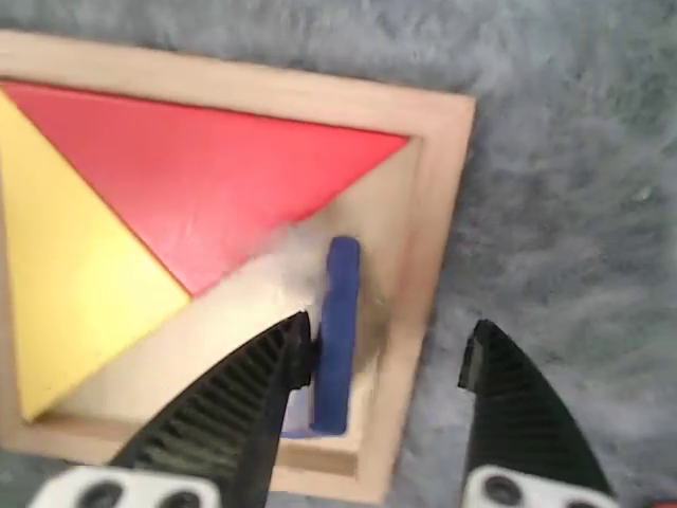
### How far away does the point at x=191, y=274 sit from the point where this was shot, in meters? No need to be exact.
0.13

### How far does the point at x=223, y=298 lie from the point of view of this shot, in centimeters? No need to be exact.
14

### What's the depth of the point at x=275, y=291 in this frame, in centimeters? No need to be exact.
13

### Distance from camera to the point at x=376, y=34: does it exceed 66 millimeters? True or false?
True

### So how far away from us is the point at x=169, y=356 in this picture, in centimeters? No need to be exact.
14

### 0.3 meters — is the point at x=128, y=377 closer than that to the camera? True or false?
True

